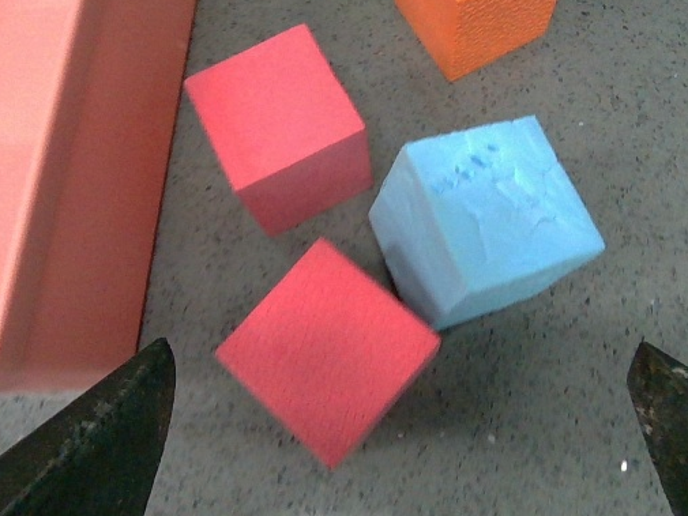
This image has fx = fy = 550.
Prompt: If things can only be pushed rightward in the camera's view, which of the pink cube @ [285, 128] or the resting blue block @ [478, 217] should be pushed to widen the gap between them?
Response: the resting blue block

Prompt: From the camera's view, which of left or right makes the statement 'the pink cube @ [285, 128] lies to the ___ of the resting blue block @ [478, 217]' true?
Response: left

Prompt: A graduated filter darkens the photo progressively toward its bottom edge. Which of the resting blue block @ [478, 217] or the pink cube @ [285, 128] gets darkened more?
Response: the resting blue block

